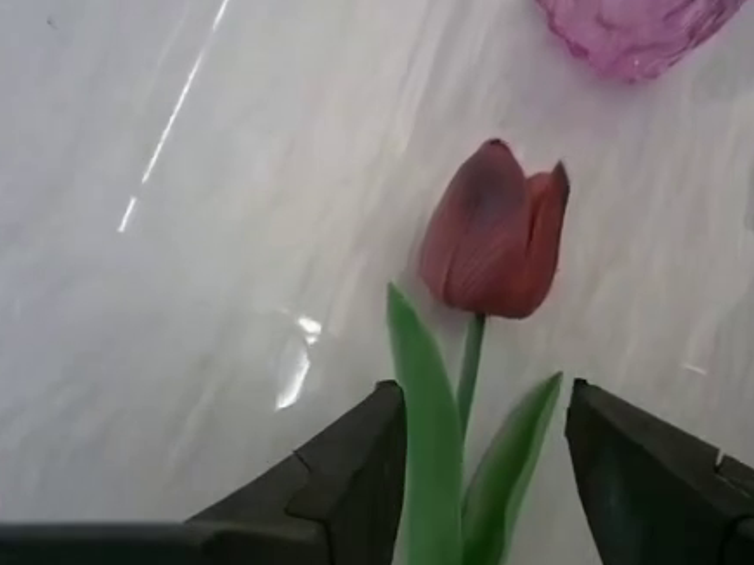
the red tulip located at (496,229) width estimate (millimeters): 34
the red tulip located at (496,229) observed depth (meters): 0.14
